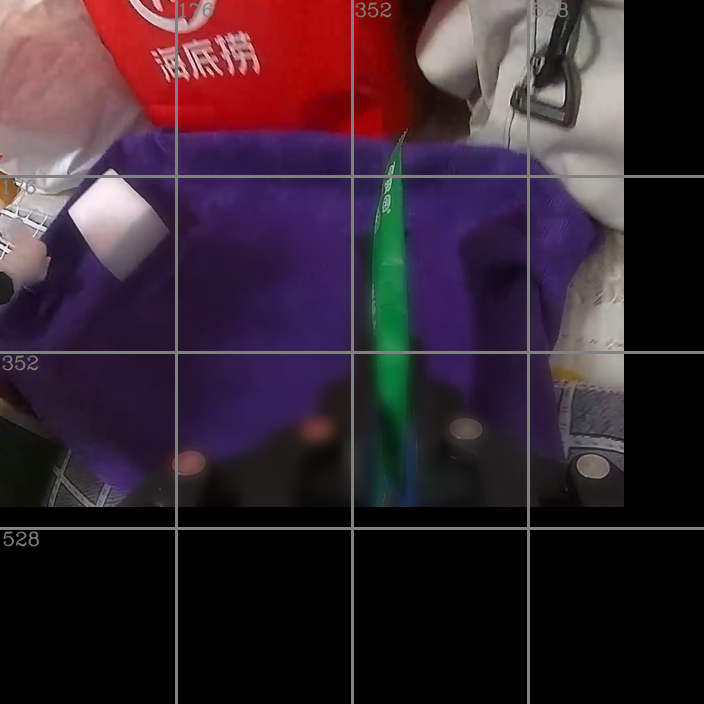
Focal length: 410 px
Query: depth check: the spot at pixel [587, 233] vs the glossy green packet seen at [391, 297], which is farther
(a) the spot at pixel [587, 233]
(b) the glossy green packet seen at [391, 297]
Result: a
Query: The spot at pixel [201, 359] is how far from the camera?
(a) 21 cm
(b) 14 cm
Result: a
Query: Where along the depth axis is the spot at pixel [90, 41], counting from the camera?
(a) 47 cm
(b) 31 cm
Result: b
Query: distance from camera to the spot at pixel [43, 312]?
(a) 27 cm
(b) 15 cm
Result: a
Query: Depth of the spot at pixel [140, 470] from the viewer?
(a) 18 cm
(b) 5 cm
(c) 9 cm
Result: a
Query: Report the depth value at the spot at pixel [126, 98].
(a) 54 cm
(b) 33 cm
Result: b
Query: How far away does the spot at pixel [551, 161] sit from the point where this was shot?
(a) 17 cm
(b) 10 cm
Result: a
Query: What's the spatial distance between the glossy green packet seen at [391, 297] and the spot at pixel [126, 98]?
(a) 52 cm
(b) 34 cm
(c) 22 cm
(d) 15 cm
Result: b
